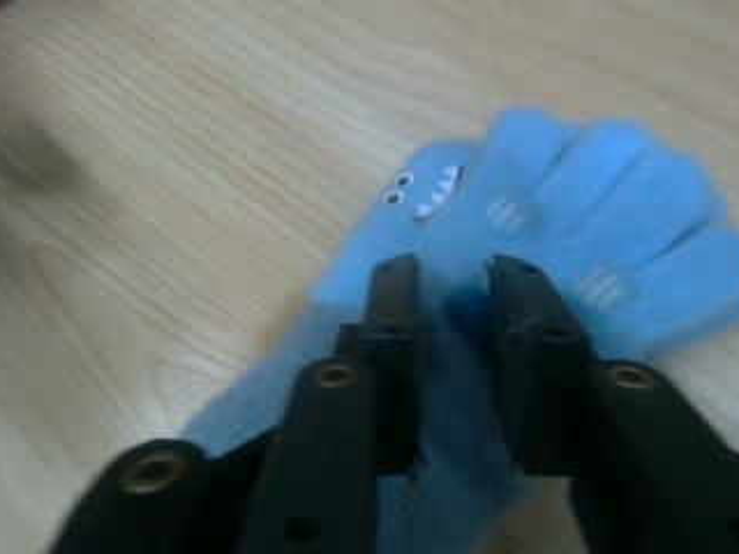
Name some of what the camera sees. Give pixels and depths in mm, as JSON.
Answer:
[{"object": "blue monster-face glove", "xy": [608, 231], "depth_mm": 109}]

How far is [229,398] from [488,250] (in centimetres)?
6.7

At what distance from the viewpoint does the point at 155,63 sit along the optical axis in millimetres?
184

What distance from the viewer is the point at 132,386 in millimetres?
142

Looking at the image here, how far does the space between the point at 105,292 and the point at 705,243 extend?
0.519 ft

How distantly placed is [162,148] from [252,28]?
0.056m

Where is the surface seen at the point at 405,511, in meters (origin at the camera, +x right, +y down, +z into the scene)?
(0.007, 0.043, 0.091)

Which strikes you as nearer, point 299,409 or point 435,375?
point 299,409

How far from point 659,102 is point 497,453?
0.121 meters

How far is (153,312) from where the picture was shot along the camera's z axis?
0.149m

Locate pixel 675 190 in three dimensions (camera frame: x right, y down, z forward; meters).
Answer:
(0.068, -0.019, 0.106)

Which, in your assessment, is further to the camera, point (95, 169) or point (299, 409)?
point (95, 169)

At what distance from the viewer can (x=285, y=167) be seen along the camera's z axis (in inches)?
6.29

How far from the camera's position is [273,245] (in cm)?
15.1

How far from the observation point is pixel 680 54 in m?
0.153

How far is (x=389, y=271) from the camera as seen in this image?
9.6 centimetres

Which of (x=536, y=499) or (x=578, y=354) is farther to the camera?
(x=536, y=499)

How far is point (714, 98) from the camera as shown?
0.145m
